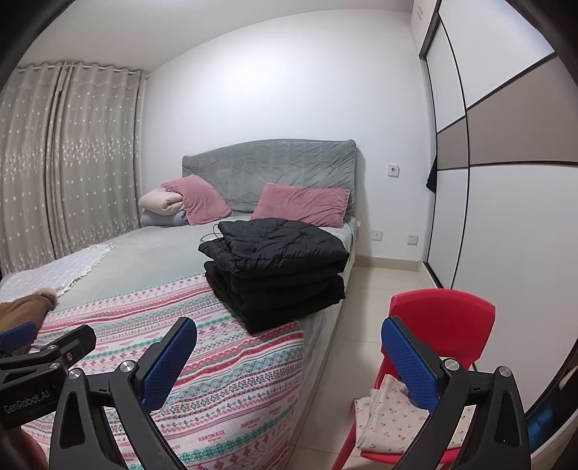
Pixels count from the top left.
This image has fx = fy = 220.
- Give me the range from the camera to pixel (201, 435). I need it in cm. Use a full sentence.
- The camera sees pixel (201, 435) at a depth of 20 cm.
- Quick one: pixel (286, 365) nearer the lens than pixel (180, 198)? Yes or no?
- yes
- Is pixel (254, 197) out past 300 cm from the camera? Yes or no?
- no
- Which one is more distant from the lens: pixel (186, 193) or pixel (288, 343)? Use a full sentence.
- Of pixel (186, 193) and pixel (288, 343), the more remote from the camera is pixel (186, 193).
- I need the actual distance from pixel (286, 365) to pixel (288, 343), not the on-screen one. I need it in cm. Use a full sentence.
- Taking depth into account, pixel (286, 365) and pixel (288, 343) are 5 cm apart.
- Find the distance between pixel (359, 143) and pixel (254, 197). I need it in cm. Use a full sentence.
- Going straight from pixel (359, 143) to pixel (254, 197) covers 91 cm.
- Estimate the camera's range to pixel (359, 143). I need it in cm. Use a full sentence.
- The estimated depth of pixel (359, 143) from the camera is 140 cm.
